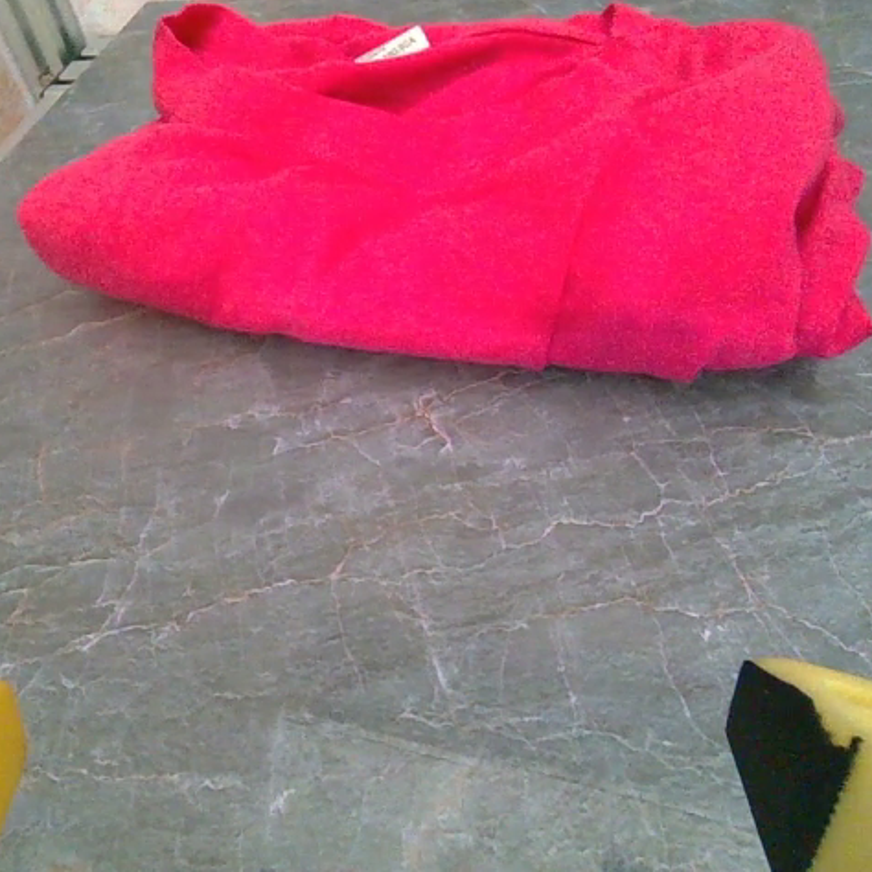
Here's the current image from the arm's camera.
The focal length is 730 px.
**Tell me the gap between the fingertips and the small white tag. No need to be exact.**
220 millimeters.

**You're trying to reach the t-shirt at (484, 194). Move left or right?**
Right.

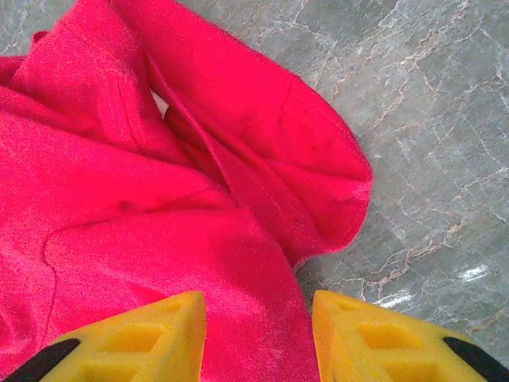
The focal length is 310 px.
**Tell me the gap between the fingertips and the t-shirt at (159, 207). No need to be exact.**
70 millimeters.

